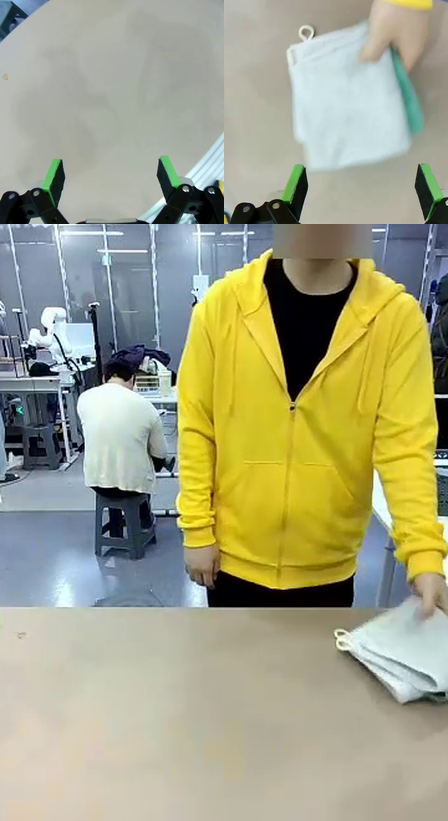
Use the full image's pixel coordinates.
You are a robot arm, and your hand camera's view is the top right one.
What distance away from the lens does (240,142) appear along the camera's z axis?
427 millimetres

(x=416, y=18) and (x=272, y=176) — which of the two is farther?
(x=272, y=176)

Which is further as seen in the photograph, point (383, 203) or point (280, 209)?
point (383, 203)

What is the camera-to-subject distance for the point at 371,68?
0.853 ft

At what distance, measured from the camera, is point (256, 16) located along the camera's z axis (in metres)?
0.380

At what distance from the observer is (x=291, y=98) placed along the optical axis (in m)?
0.368

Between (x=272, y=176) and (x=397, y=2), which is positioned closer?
(x=397, y=2)

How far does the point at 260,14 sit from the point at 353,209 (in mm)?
452

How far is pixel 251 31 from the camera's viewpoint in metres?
0.387

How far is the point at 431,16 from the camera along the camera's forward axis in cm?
27.6

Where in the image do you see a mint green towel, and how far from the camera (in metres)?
(408,97), 0.265 metres

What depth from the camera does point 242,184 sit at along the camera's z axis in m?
0.444

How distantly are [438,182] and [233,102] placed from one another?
46.7 centimetres

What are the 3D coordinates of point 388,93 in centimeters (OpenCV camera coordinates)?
(7.0, -2.5, 25.9)

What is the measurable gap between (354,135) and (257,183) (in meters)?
0.291

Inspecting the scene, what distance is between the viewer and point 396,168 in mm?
322

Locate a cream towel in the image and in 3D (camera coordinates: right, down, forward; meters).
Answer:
[346,111], at (0.015, -0.001, 0.284)

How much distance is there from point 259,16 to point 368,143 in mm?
350

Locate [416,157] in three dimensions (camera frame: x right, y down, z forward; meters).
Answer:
(0.137, 0.078, 0.310)
